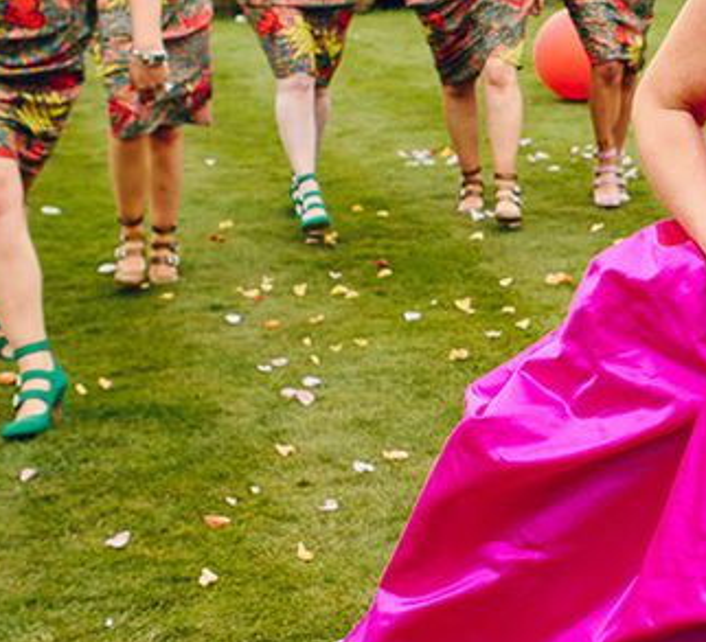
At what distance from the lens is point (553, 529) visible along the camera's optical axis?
2.41m

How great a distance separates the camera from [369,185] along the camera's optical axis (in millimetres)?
9178

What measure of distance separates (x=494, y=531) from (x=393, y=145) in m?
7.95

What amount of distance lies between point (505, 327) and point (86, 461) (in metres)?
1.89

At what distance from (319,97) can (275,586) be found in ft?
14.8

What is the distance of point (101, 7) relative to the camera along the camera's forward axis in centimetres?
744

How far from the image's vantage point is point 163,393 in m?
5.79

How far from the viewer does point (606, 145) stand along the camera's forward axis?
8.43 meters

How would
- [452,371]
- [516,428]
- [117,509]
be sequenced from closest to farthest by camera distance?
1. [516,428]
2. [117,509]
3. [452,371]

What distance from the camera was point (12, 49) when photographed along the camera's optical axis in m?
5.43

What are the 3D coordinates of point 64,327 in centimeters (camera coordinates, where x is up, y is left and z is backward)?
(-2, 119, -668)

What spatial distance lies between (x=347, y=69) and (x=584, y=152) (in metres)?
4.12

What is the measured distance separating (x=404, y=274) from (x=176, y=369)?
4.89 ft

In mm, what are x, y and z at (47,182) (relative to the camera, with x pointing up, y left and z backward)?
(829, 1818, -9554)

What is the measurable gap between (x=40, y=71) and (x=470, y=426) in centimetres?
343

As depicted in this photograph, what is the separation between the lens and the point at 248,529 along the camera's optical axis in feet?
15.1

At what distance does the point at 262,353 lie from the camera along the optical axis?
620 centimetres

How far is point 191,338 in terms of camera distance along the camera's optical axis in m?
6.45

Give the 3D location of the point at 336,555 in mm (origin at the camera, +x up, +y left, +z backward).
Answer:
(-637, 42, -4412)

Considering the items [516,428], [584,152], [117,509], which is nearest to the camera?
[516,428]

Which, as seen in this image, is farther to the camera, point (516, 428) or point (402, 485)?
point (402, 485)

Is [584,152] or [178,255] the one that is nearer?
[178,255]

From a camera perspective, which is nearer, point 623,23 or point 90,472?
point 90,472
